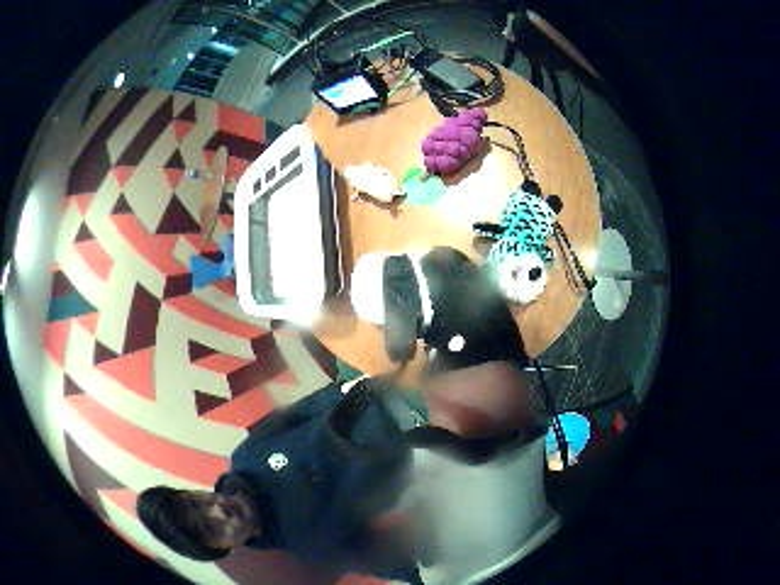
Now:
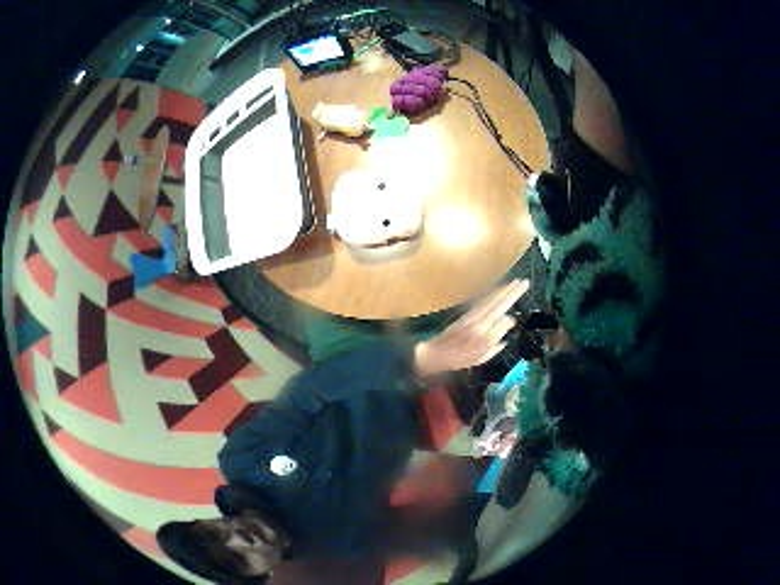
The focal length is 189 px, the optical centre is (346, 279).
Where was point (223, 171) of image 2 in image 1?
[269, 217]
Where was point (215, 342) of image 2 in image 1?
[259, 345]
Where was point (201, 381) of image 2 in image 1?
[238, 378]
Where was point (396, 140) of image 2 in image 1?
[428, 206]
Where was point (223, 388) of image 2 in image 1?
[256, 388]
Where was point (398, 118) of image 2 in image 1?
[432, 179]
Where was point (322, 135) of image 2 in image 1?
[355, 195]
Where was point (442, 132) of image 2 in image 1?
[479, 195]
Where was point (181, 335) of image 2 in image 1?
[229, 333]
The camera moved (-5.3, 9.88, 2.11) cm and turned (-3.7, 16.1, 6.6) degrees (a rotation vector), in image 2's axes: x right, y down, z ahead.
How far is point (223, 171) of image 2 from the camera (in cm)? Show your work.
Match in image 1: (269, 217)
Lens distortion: too large to triangulate
Estimated depth ≈ 39.2 cm
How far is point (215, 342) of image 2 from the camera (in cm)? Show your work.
Match in image 1: (259, 345)
Lens distortion: too large to triangulate
Estimated depth ≈ 136.4 cm
